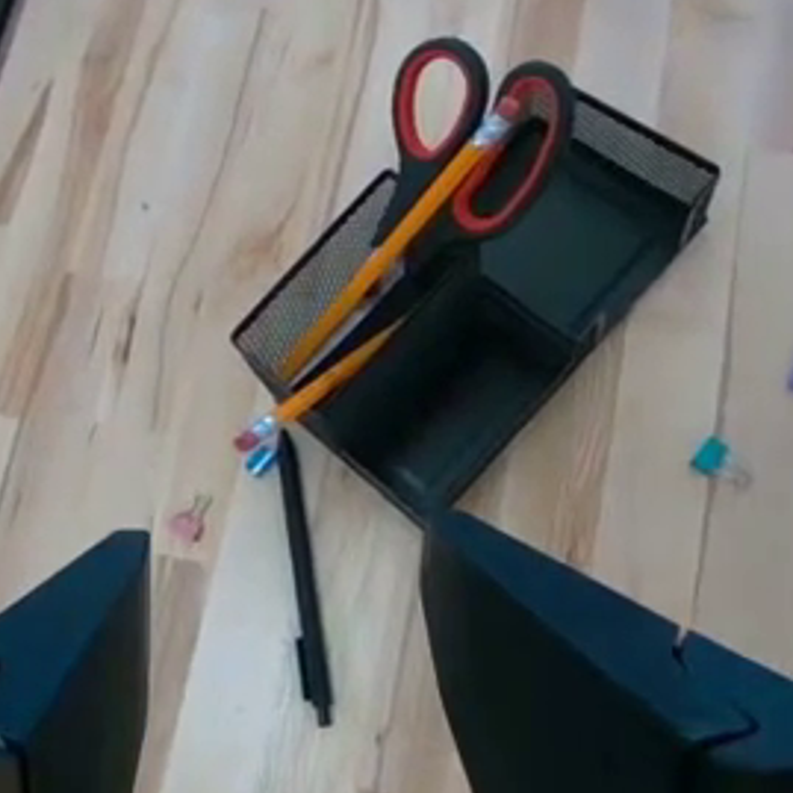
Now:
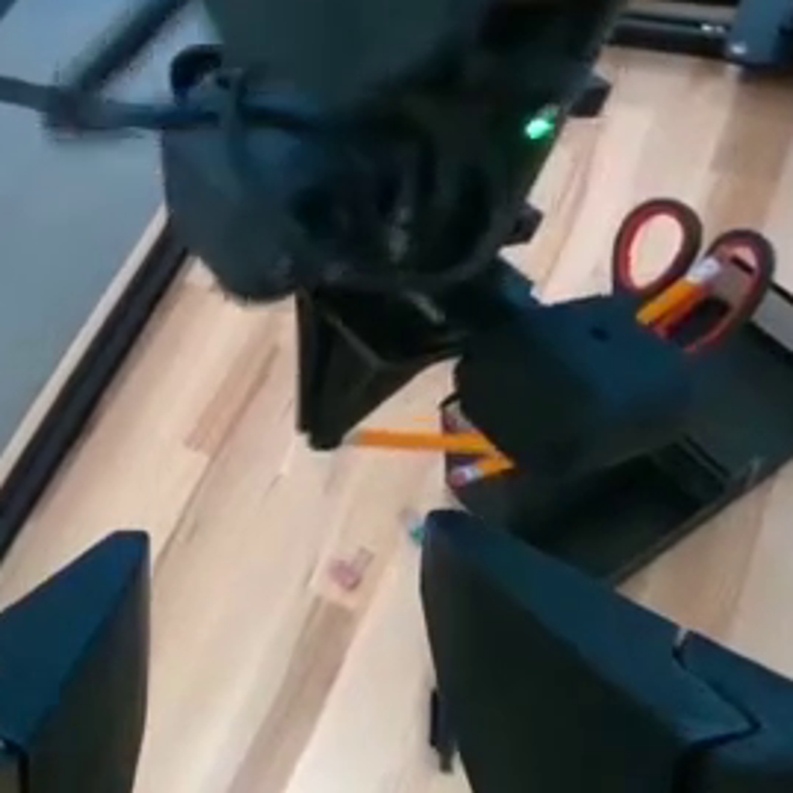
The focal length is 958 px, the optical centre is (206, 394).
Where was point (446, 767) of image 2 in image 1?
[326, 720]
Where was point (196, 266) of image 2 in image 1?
out of view
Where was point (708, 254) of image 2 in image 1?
[497, 105]
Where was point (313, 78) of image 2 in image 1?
moved
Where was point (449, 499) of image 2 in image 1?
[284, 415]
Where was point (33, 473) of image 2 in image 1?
out of view
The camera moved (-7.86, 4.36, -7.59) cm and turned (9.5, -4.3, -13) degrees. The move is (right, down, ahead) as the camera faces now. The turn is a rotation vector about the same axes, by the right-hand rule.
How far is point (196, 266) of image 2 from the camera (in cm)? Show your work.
Match in image 1: out of view, so can't triangulate
Depth ≈ 70.1 cm
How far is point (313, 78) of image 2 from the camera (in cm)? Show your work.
Match in image 1: it moved, so can't triangulate
Depth ≈ 19.6 cm
